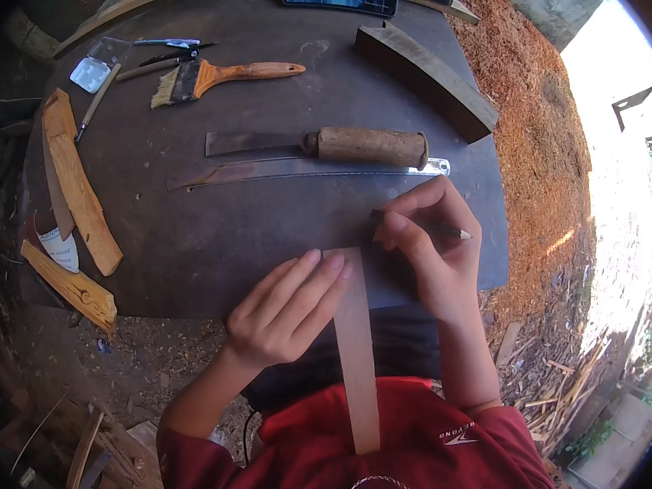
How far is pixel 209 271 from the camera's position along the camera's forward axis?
0.223 m

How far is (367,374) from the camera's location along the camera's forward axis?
0.760 feet

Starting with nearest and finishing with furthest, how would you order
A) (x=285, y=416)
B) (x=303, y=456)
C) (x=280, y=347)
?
(x=280, y=347) < (x=303, y=456) < (x=285, y=416)

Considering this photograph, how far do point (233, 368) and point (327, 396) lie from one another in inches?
6.39

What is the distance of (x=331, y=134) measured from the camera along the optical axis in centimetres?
20.6

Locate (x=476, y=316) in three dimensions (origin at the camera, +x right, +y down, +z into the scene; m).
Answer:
(0.143, 0.068, 0.201)

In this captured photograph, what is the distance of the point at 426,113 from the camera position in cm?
25.1

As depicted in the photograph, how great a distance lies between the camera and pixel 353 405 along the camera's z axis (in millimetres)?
231

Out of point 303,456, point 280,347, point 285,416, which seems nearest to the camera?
point 280,347

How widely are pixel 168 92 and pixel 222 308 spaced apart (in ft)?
0.811

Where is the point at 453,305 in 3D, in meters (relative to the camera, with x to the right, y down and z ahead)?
(0.107, 0.051, 0.185)

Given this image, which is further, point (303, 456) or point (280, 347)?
point (303, 456)

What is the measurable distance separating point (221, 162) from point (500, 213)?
330mm

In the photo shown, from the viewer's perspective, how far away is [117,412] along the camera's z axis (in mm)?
912

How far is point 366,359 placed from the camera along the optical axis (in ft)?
0.760

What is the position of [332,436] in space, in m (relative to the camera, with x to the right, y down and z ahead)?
(0.009, 0.262, 0.268)

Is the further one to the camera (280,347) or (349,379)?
(349,379)

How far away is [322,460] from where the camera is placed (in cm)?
21.3

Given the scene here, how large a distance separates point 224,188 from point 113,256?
0.473ft

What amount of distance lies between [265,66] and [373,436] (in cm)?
44.6

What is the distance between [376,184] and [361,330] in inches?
5.63

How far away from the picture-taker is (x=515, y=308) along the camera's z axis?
1083 millimetres
